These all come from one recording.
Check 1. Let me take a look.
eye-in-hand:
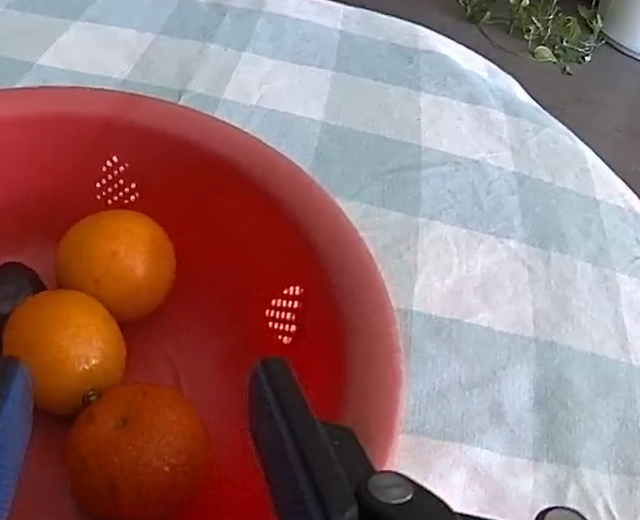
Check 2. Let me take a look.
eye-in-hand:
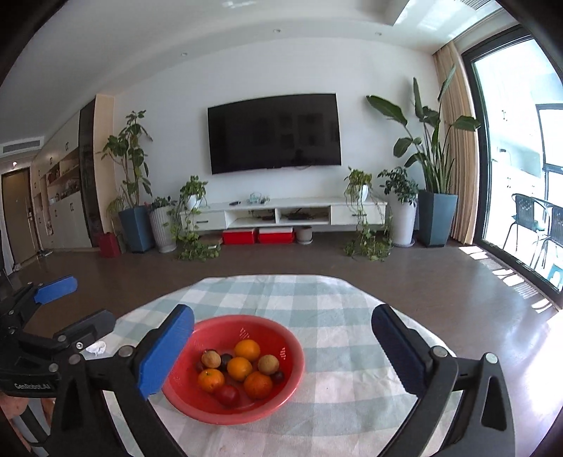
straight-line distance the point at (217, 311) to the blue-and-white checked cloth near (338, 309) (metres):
0.25
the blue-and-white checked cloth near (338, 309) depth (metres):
0.42
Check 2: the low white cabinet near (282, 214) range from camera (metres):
2.19
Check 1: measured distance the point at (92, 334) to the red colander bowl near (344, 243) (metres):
0.08
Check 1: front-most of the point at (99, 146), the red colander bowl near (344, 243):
red colander bowl near (344, 243)
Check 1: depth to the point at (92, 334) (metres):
0.16
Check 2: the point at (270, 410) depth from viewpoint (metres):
0.17
